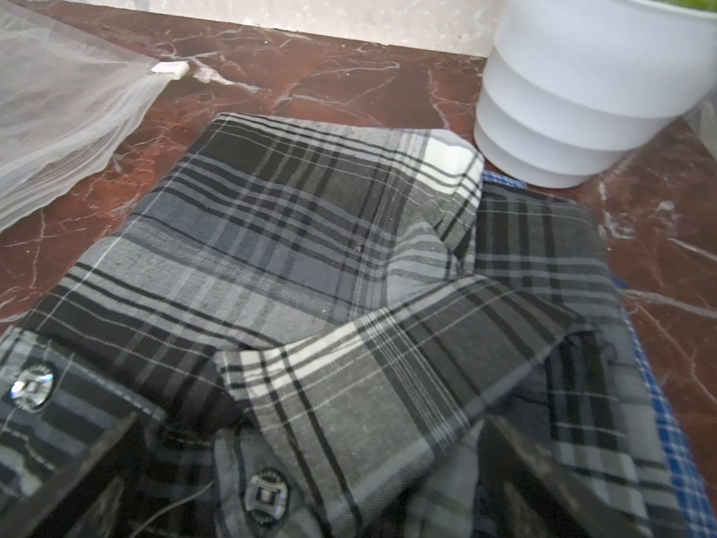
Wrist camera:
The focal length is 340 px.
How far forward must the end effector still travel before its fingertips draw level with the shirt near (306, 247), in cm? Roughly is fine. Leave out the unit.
8
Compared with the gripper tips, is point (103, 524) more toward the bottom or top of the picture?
bottom
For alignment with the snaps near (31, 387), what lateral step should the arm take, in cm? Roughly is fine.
left 9
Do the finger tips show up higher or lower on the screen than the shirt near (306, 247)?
lower
